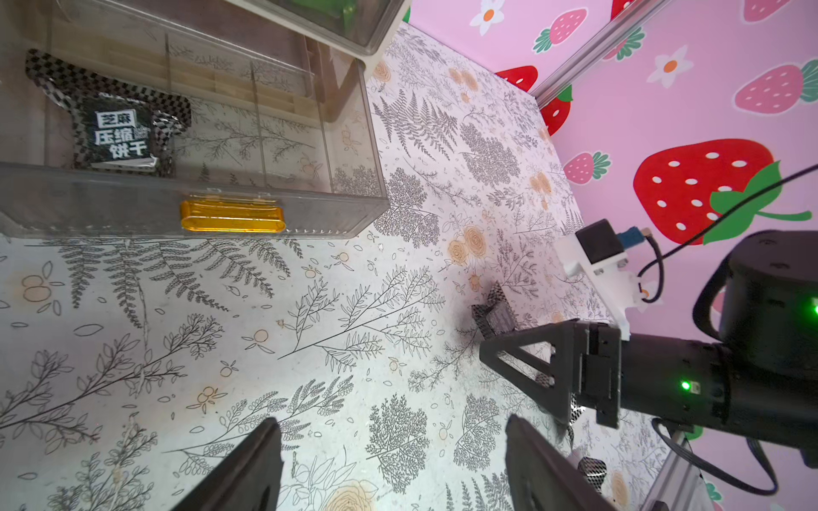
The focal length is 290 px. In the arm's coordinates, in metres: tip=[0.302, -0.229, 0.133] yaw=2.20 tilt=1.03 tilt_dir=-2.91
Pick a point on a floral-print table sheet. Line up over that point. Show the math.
Floral-print table sheet: at (319, 334)
Spot straight below the gripper: (299, 419)
Offset right in the image ≈ 0.007 m
Offset up in the image ≈ 0.053 m
Image right, in the arm's axes = (cos(yaw), sin(yaw)) = (cos(2.20), sin(2.20)) = (-0.589, 0.808)
Image up, in the arm's axes = (-sin(yaw), cos(yaw)) = (-0.808, -0.589)
Move = offset right · image right + offset up · image up = 0.007 · (-0.589, 0.808) + 0.053 · (-0.808, -0.589) = (-0.047, -0.026) m
Target = tip + move = (0.302, -0.229) + (-0.047, -0.026) = (0.255, -0.255) m
Length of the move = √((-0.047)² + (-0.026)²) = 0.054 m
Lined up to begin with (within 0.02 m)? 0.054 ≥ 0.02, so no
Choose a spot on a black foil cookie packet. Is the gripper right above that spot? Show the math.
Black foil cookie packet: at (126, 118)
Spot straight below the gripper: (299, 419)
Offset right in the image ≈ -0.124 m
Offset up in the image ≈ 0.142 m
Image right, in the arm's axes = (cos(yaw), sin(yaw)) = (cos(2.20), sin(2.20)) = (-0.589, 0.808)
Image up, in the arm's axes = (-sin(yaw), cos(yaw)) = (-0.808, -0.589)
Move = offset right · image right + offset up · image up = -0.124 · (-0.589, 0.808) + 0.142 · (-0.808, -0.589) = (-0.042, -0.184) m
Target = tip + move = (0.302, -0.229) + (-0.042, -0.184) = (0.260, -0.413) m
Length of the move = √((-0.042)² + (-0.184)²) = 0.189 m
Lined up (within 0.02 m)? 0.189 ≥ 0.02, so no
